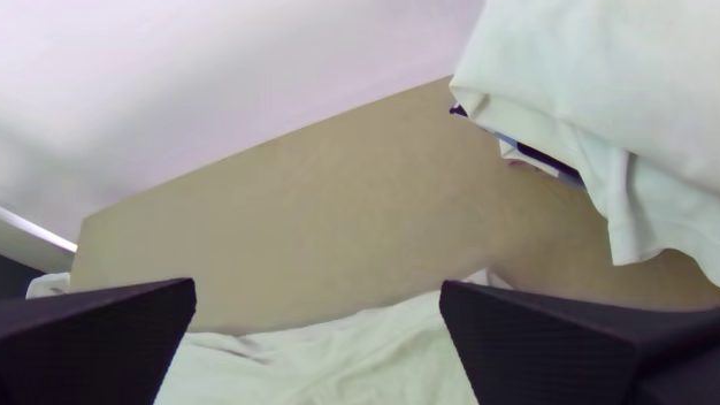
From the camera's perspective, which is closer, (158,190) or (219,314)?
(219,314)

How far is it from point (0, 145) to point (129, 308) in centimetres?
85.1

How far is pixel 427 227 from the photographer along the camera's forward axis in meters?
0.361

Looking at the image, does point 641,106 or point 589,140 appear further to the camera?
point 589,140

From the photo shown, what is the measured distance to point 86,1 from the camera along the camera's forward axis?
0.342 m

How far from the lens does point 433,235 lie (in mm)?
354

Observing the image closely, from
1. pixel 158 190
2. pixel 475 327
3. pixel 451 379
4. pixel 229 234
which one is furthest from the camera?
pixel 158 190

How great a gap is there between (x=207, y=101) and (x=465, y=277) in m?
0.436

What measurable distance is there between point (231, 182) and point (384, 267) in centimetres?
27.0

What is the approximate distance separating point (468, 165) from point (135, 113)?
50.0cm

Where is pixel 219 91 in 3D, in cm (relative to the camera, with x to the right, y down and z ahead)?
(-19.8, -15.8, 52.1)

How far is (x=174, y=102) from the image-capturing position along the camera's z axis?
53.2 cm

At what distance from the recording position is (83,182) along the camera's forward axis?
71.0 centimetres

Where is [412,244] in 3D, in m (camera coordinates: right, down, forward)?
(0.048, 0.038, 0.361)

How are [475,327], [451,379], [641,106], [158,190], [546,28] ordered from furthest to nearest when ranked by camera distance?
[158,190], [451,379], [546,28], [641,106], [475,327]

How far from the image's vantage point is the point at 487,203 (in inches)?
13.35

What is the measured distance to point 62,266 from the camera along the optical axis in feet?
4.067

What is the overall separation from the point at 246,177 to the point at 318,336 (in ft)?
0.847

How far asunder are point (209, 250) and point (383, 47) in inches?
13.73

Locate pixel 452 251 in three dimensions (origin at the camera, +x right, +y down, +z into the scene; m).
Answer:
(0.081, 0.043, 0.339)

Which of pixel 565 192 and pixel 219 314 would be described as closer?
pixel 565 192

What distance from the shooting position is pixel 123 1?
35.6 centimetres

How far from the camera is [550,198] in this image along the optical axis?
311 millimetres
